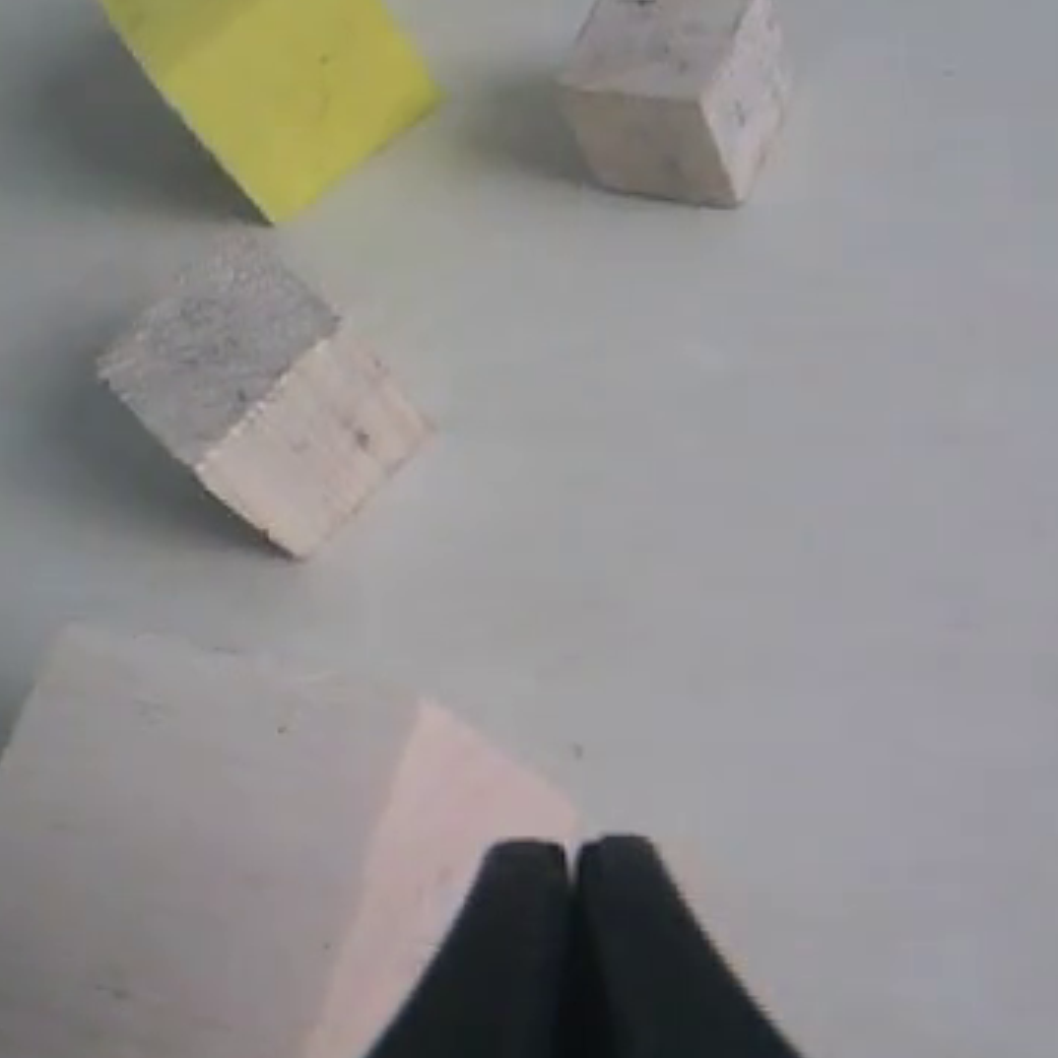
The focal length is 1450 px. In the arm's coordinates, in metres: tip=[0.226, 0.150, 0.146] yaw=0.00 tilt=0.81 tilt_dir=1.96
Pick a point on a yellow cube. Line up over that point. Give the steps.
Yellow cube: at (240, 1)
Going straight down, the gripper lands at: (885, 1051)
Error right in the image ≈ -0.136 m
Error up in the image ≈ 0.248 m
Image right, in the arm's axes = (cos(yaw), sin(yaw)) = (cos(0.00), sin(0.00)) = (1.000, 0.000)
Image up, in the arm's axes = (-sin(yaw), cos(yaw)) = (0.000, 1.000)
Move = error right · image right + error up · image up = -0.136 · (1.000, 0.000) + 0.248 · (0.000, 1.000) = (-0.136, 0.248) m
New position = tip + move = (0.226, 0.150) + (-0.136, 0.248) = (0.090, 0.398) m
Distance to move = √((-0.136)² + 0.248²) = 0.283 m
Lined up before moving (within 0.02 m)? 0.283 ≥ 0.02, so no
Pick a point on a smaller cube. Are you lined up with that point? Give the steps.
Smaller cube: at (672, 90)
Going straight down, the gripper lands at: (885, 1051)
Error right in the image ≈ -0.030 m
Error up in the image ≈ 0.206 m
Image right, in the arm's axes = (cos(yaw), sin(yaw)) = (cos(0.00), sin(0.00)) = (1.000, 0.000)
Image up, in the arm's axes = (-sin(yaw), cos(yaw)) = (0.000, 1.000)
Move = error right · image right + error up · image up = -0.030 · (1.000, 0.000) + 0.206 · (0.000, 1.000) = (-0.030, 0.206) m
New position = tip + move = (0.226, 0.150) + (-0.030, 0.206) = (0.196, 0.356) m
Distance to move = √((-0.030)² + 0.206²) = 0.208 m
Lined up (within 0.02 m)? 0.208 ≥ 0.02, so no
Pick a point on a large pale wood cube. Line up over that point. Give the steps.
Large pale wood cube: at (226, 849)
Going straight down, the gripper lands at: (885, 1051)
Error right in the image ≈ -0.091 m
Error up in the image ≈ 0.027 m
Image right, in the arm's axes = (cos(yaw), sin(yaw)) = (cos(0.00), sin(0.00)) = (1.000, 0.000)
Image up, in the arm's axes = (-sin(yaw), cos(yaw)) = (0.000, 1.000)
Move = error right · image right + error up · image up = -0.091 · (1.000, 0.000) + 0.027 · (0.000, 1.000) = (-0.091, 0.027) m
New position = tip + move = (0.226, 0.150) + (-0.091, 0.027) = (0.135, 0.177) m
Distance to move = √((-0.091)² + 0.027²) = 0.095 m
Lined up before moving (within 0.02 m)? 0.095 ≥ 0.02, so no
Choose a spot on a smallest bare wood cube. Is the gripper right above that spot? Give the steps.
Smallest bare wood cube: at (246, 376)
Going straight down, the gripper lands at: (885, 1051)
Error right in the image ≈ -0.118 m
Error up in the image ≈ 0.135 m
Image right, in the arm's axes = (cos(yaw), sin(yaw)) = (cos(0.00), sin(0.00)) = (1.000, 0.000)
Image up, in the arm's axes = (-sin(yaw), cos(yaw)) = (0.000, 1.000)
Move = error right · image right + error up · image up = -0.118 · (1.000, 0.000) + 0.135 · (0.000, 1.000) = (-0.118, 0.135) m
New position = tip + move = (0.226, 0.150) + (-0.118, 0.135) = (0.108, 0.285) m
Distance to move = √((-0.118)² + 0.135²) = 0.179 m
Lined up (within 0.02 m)? 0.179 ≥ 0.02, so no
